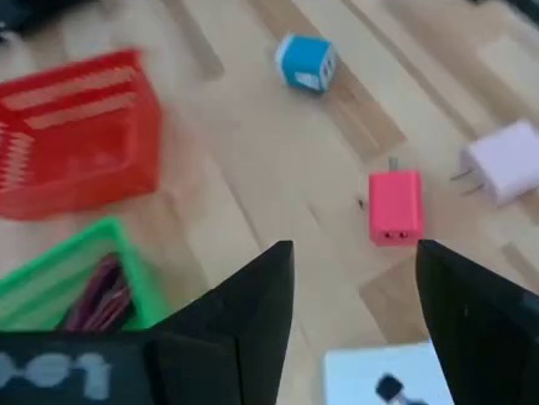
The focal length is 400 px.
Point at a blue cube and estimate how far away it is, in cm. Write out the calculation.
Location: (307, 62)
Edges: (275, 56), (335, 69)
Span in pixels = √((335 − 275)² + (69 − 56)²) = 61 px
Real span ≈ 5.0 cm
Distance = focal length × real span / span in pixels = 400 × 5.0 / 61 = 32.8 cm
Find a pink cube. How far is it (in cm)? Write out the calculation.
Location: (395, 185)
Edges: (394, 172), (397, 245)
Span in pixels = √((397 − 394)² + (245 − 172)²) = 73 px
Real span ≈ 4.7 cm
Distance = focal length × real span / span in pixels = 400 × 4.7 / 73 = 25.8 cm
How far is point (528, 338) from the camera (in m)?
0.059
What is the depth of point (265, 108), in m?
0.336
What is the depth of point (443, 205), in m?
0.270
